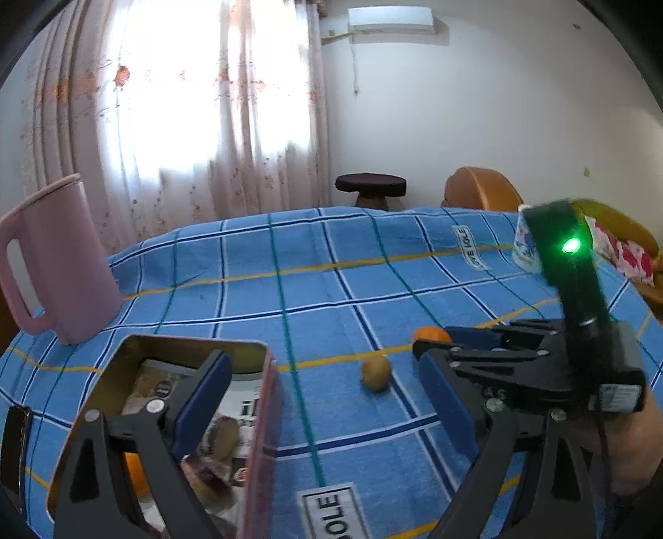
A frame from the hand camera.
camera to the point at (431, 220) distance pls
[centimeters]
38
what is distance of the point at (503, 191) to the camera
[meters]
1.06
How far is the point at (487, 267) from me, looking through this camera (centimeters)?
35
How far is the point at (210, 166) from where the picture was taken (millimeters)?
1135
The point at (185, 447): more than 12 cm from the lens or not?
nope
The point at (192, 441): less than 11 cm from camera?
yep
